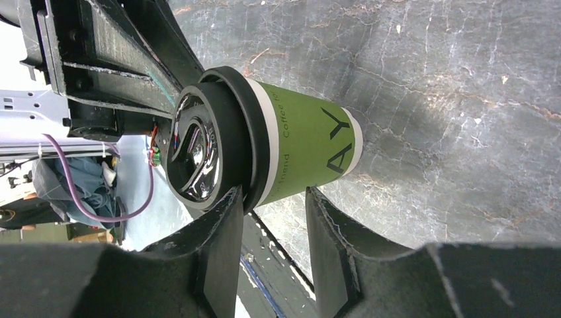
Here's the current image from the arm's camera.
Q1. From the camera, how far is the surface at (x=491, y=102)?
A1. Around 6.2 inches.

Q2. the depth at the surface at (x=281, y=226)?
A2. Roughly 11.8 inches from the viewpoint.

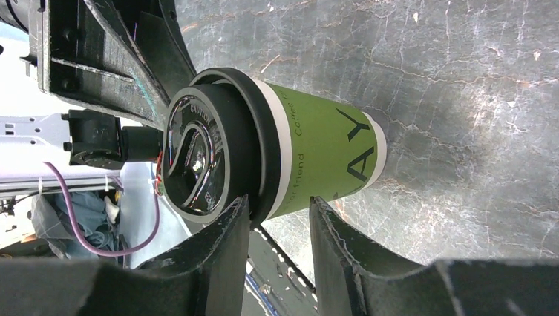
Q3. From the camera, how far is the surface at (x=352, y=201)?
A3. Around 9.6 inches.

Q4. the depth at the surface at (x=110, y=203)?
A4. Roughly 34.4 inches from the viewpoint.

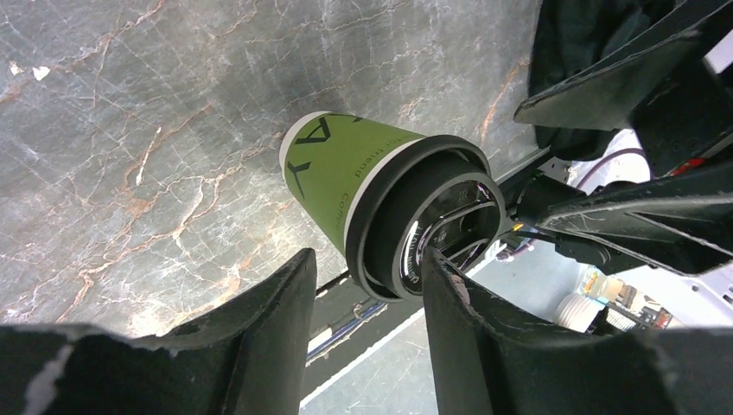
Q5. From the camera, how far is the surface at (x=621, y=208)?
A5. Around 6.4 inches.

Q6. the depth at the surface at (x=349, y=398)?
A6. Roughly 16.6 inches from the viewpoint.

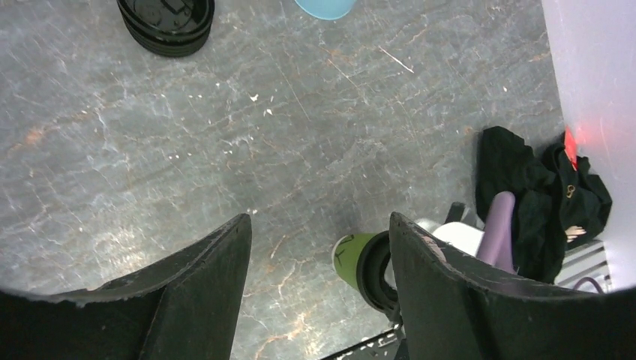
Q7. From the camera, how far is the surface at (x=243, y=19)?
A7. Around 16.3 inches.

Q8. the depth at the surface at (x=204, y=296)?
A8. Roughly 3.6 inches from the viewpoint.

